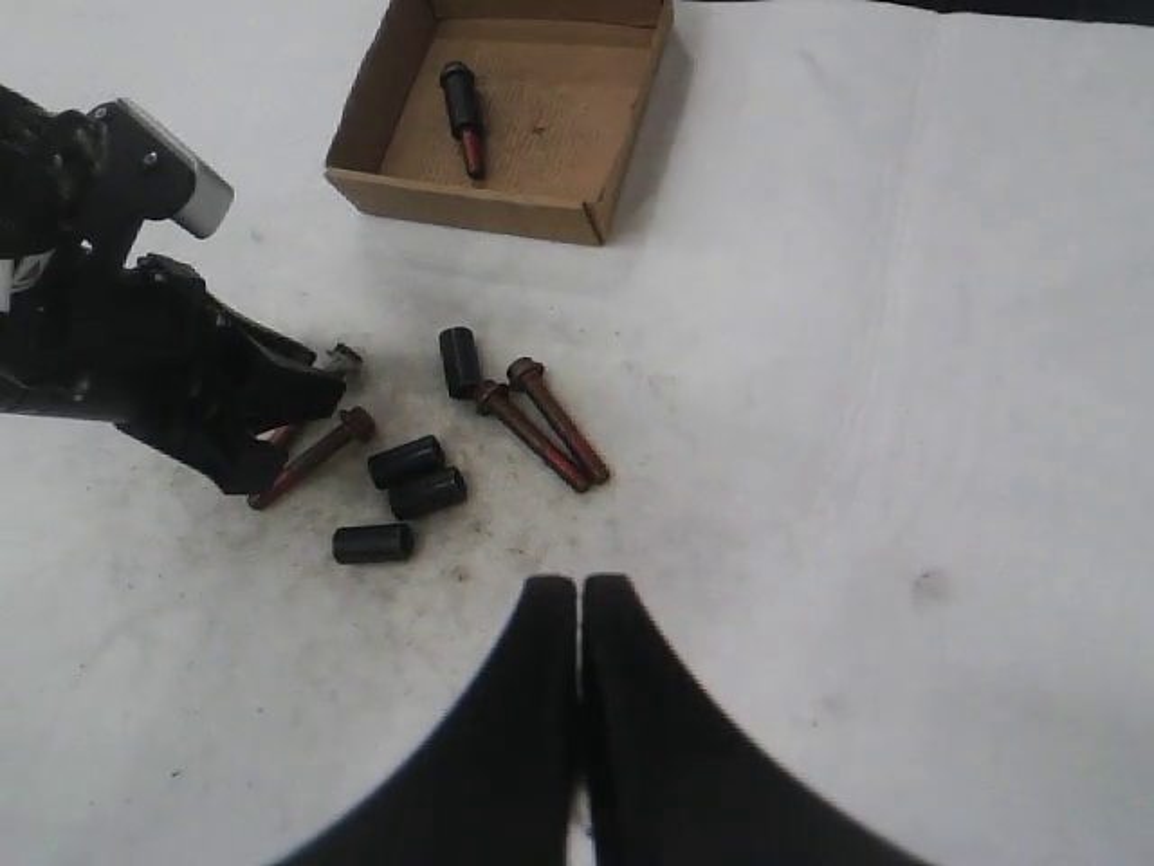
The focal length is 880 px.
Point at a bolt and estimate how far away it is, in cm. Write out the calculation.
Pixel: (527, 374)
Edge pixels: (514, 362), (608, 471)
Apparent size = sqrt((608 - 514)^2 + (471 - 362)^2) = 144 px
True size ≈ 7.2 cm
Depth = focal length * true size / apparent size = 880 * 7.2 / 144 = 44.0 cm
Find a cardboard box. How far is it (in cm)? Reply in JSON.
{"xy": [563, 67], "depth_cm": 51.6}
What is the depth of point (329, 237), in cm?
51.1
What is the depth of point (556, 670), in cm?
9.0
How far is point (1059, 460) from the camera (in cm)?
37.5
